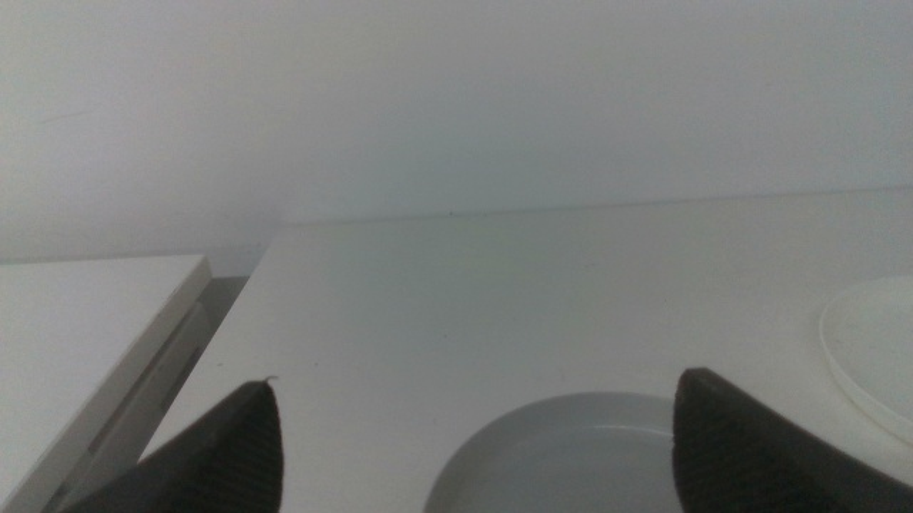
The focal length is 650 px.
Find the left/right offset of the white bowl near [872, 349] relative to the tips of the gripper. Use a full sentence.

The arm's lateral step to align the jaws with the white bowl near [872, 349] is 0.26m to the right.

Tool tip moves 0.1m along its heading. Still short of the white bowl near [872, 349] afterwards?

Yes.

